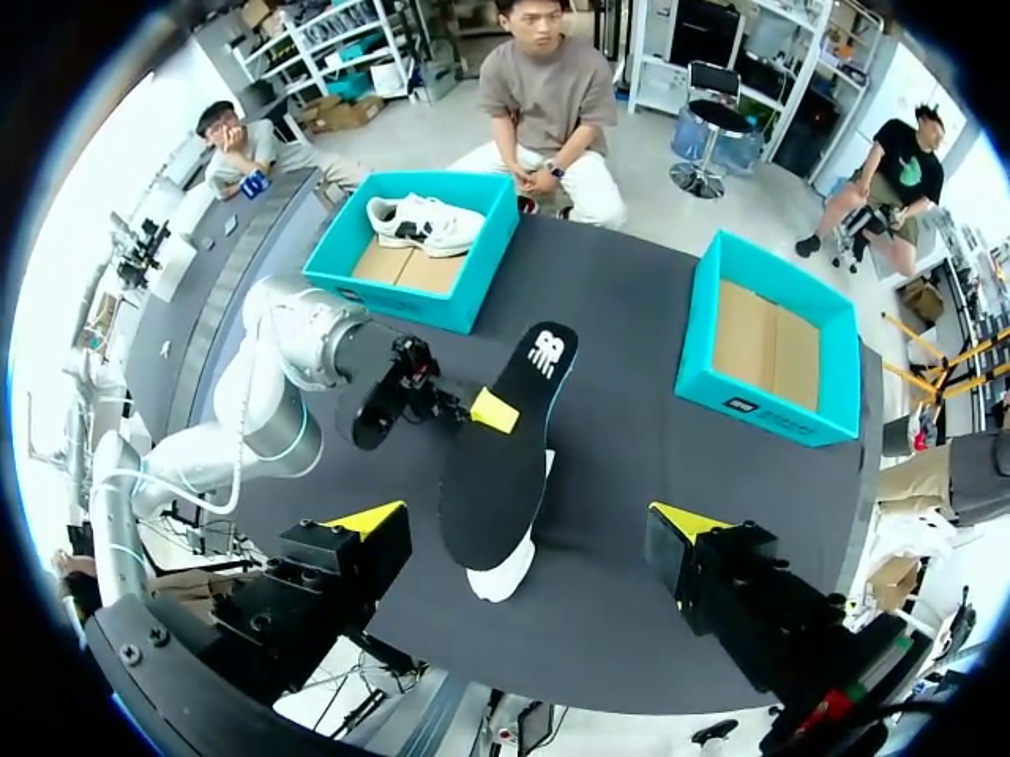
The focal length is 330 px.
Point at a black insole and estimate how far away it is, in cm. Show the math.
Position in the image: (493, 477)
Edges: (458, 432), (544, 453)
Apparent size = √((544 - 458)² + (453 - 432)²) = 89 px
True size ≈ 7.7 cm
Distance from the camera = focal length × true size / apparent size = 330 × 7.7 / 89 = 28.6 cm
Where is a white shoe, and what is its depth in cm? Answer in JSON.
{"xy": [444, 229], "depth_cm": 60.9}
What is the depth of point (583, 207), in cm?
106.3
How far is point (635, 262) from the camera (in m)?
0.635
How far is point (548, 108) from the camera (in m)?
0.840
